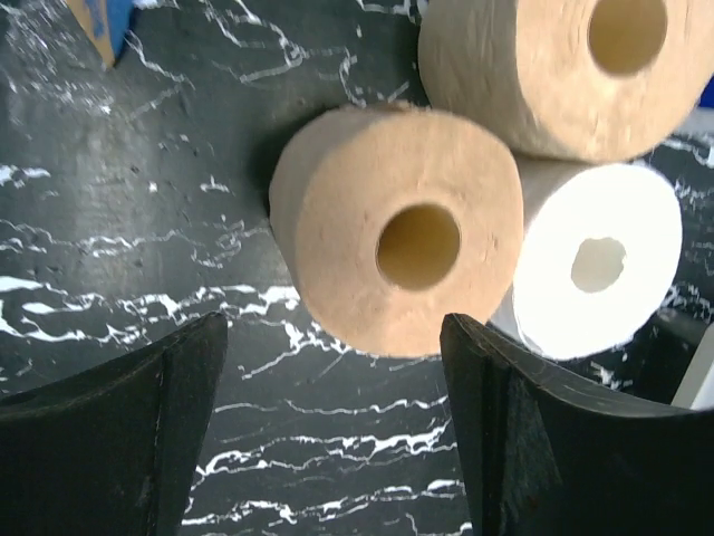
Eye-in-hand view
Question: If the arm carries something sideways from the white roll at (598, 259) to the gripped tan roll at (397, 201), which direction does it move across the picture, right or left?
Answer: left

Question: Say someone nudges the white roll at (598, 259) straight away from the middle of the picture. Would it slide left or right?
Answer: right

